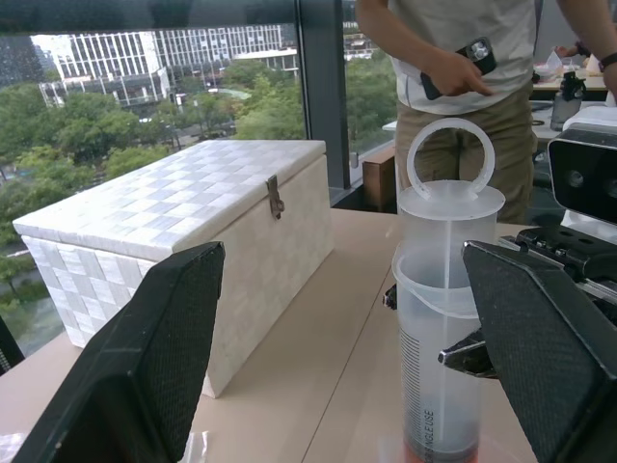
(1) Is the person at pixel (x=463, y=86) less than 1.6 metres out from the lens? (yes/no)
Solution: Yes.
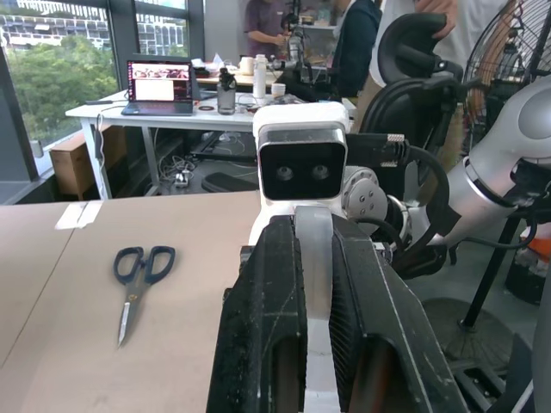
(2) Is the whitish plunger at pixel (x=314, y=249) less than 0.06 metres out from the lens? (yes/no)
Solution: No.
